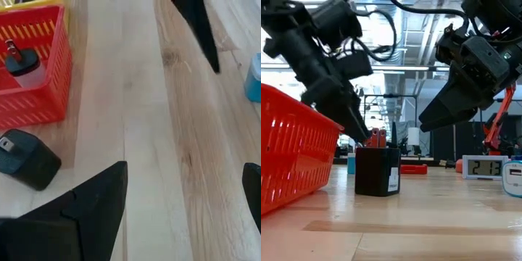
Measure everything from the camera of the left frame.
To center on the black plug located at column 23, row 157, the arm must translate left.
The distance between the lens and the black plug located at column 23, row 157 is 6.4 in.
Aligning the claw with the black-and-white plug located at column 20, row 64 in the gripper's frame takes 5.8 in to the left and 1.5 in up.
